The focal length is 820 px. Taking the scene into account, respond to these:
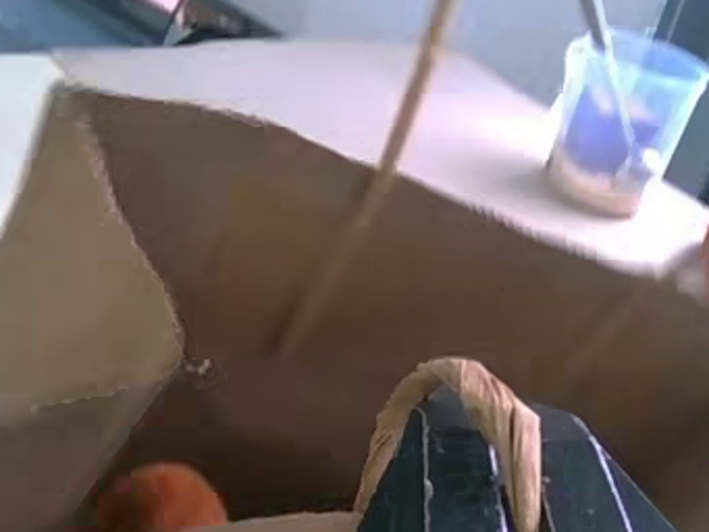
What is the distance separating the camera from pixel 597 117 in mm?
604

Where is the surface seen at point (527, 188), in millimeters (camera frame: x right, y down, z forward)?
(133, -59, 628)

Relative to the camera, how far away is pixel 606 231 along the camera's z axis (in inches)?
23.23

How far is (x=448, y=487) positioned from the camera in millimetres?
69

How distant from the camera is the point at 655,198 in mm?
662

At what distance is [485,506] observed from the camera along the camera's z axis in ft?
0.218

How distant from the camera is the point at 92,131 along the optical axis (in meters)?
0.145

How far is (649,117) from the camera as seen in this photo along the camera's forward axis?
60.2 centimetres

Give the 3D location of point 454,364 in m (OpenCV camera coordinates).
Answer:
(0.011, 0.011, 0.089)

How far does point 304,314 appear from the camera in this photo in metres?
0.215

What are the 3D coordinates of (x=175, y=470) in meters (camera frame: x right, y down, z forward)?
(-0.049, 0.057, 0.229)

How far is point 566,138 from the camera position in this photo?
0.623 m
